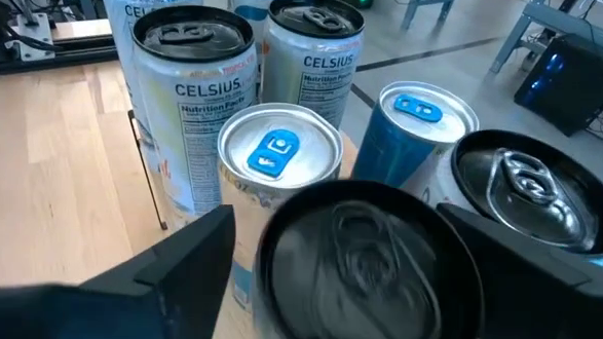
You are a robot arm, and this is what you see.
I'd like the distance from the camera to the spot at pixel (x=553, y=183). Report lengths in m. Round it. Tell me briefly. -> The camera sees the spot at pixel (x=553, y=183) at a depth of 0.12 m.
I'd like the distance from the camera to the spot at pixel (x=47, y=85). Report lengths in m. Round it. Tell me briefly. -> The camera sees the spot at pixel (x=47, y=85) at a depth of 0.57 m.
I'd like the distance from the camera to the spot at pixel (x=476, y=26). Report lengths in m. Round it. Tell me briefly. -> The camera sees the spot at pixel (x=476, y=26) at a depth of 3.41 m.
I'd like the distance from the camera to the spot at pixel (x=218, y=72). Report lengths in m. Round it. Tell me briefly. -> The camera sees the spot at pixel (x=218, y=72) at a depth of 0.14 m.
